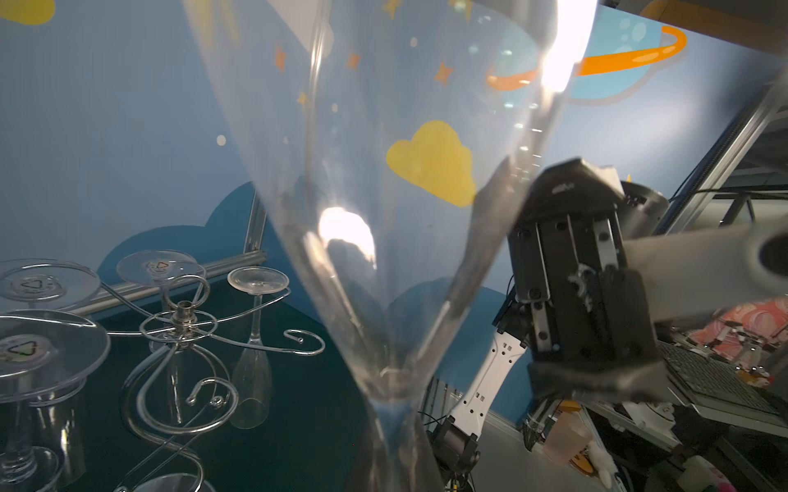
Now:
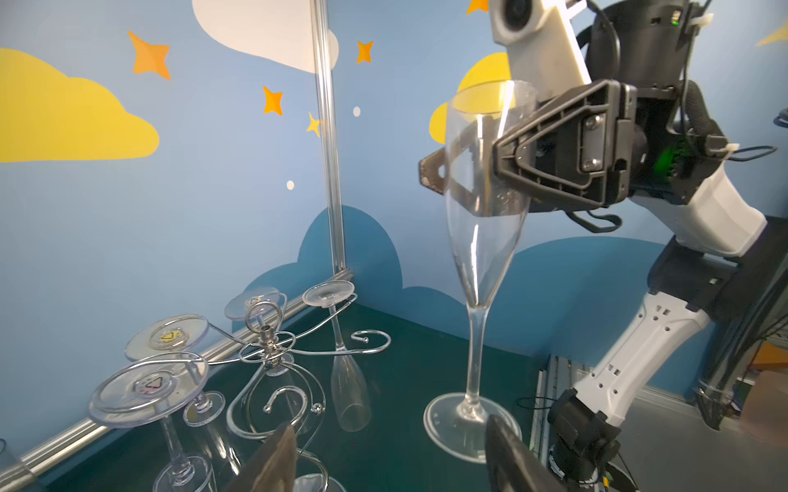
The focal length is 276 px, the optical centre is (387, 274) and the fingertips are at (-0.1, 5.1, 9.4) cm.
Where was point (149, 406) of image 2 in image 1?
[10, 378]
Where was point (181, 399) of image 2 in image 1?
[62, 375]
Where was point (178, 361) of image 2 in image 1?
[61, 324]
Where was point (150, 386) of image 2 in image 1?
[16, 352]
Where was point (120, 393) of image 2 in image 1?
out of view
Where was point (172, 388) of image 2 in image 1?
[50, 358]
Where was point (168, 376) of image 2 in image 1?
[46, 341]
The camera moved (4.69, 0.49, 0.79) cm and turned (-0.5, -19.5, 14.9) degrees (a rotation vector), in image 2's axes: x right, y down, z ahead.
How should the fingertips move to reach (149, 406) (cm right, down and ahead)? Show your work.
Same point in image 1: (10, 378)
Lens distortion: small
Corrected for the turn = (10, 378) rotated by (0.5, 19.5, -14.9) degrees = (224, 405)
Parallax in x = 224 − 149 = 75 px
Pixels from centre = 224 − 387 = -163 px
Depth = (focal length × move right − pixels from centre × move ahead) / parallax = (276 × 4.69 − (-163) × 0.79) / 75 = (1294.44 − (-128.77)) / 75 = 1423.21 / 75 = 19.0 cm
Right of the camera ≈ -16.5 cm
Down from the camera ≈ 8.3 cm
From the fingertips = (right, down, depth) − fingertips = (-16.5, 8.3, 19.0) − (-0.1, 5.1, 9.4) = (-16.4, 3.2, 9.6) cm
Would closing now pinch that exact spot? no
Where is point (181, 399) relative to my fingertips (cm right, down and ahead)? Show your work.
Same point in image 1: (62, 375)
Lens distortion: small
Corrected for the turn = (62, 375) rotated by (0.5, 19.5, -14.9) degrees = (251, 399)
Parallax in x = 251 − 181 = 70 px
Pixels from centre = 251 − 387 = -136 px
Depth = (focal length × move right − pixels from centre × move ahead) / parallax = (276 × 4.69 − (-136) × 0.79) / 70 = (1294.44 − (-107.44)) / 70 = 1401.88 / 70 = 20.0 cm
Right of the camera ≈ -15.0 cm
Down from the camera ≈ 8.3 cm
From the fingertips = (right, down, depth) − fingertips = (-15.0, 8.3, 20.0) − (-0.1, 5.1, 9.4) = (-14.9, 3.2, 10.6) cm
Would closing now pinch that exact spot? no
